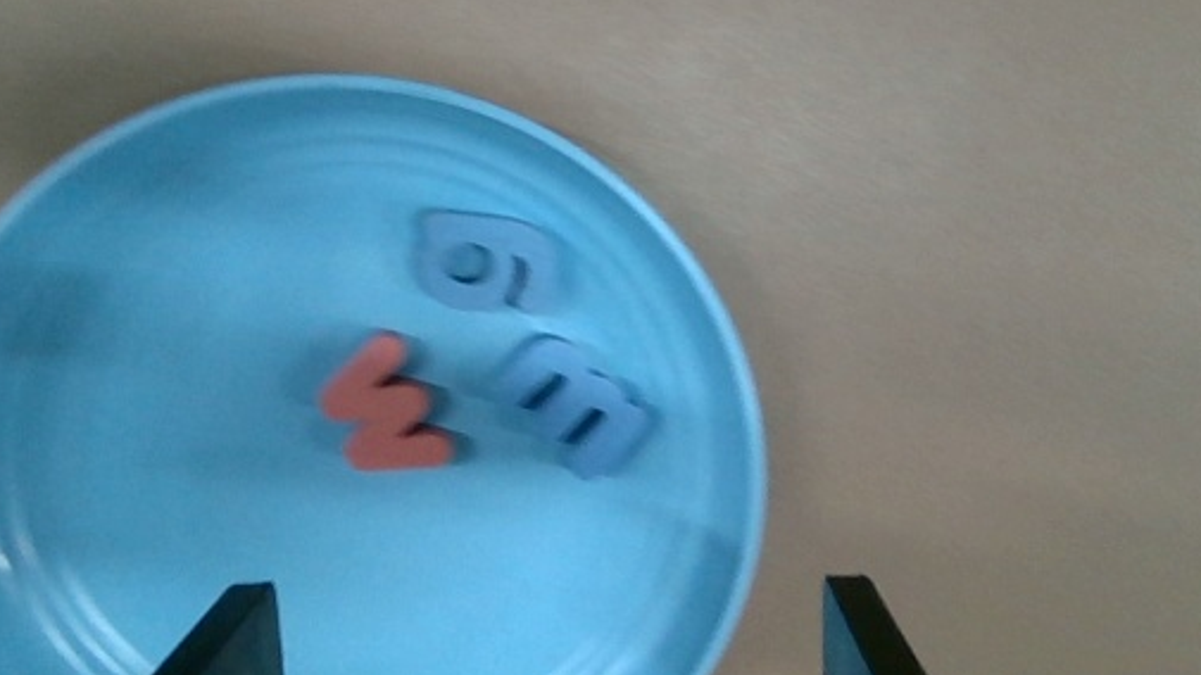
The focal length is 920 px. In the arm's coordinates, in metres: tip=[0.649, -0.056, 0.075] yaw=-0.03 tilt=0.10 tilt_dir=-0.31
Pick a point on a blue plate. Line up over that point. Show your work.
Blue plate: pixel (505, 621)
Where the gripper would land: (541, 447)
Gap right in the image ~ -0.011 m
Gap up in the image ~ -0.048 m
Image right, in the arm's axes = (cos(yaw), sin(yaw)) = (cos(-0.03), sin(-0.03)) = (1.000, -0.030)
Image up, in the arm's axes = (-sin(yaw), cos(yaw)) = (0.030, 1.000)
Move = gap right * image right + gap up * image up = -0.011 * (1.000, -0.030) + (-0.048) * (0.030, 1.000) = (-0.012, -0.048) m
Goal = tip + move = (0.649, -0.056) + (-0.012, -0.048) = (0.637, -0.104) m
Distance to move = sqrt((-0.012)**2 + (-0.048)**2) = 0.049 m
Lined up before moving (within 0.02 m)? 0.049 >= 0.02, so no
